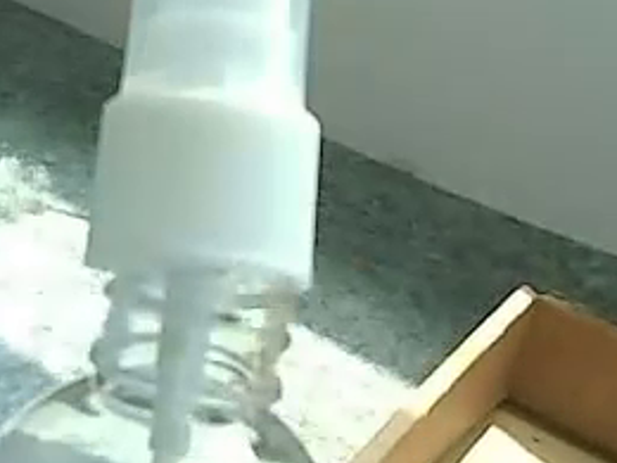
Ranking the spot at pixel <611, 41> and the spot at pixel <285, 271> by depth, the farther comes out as the spot at pixel <611, 41>.
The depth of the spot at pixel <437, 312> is 0.396 m.
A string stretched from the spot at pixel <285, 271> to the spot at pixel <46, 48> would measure 0.424 m.
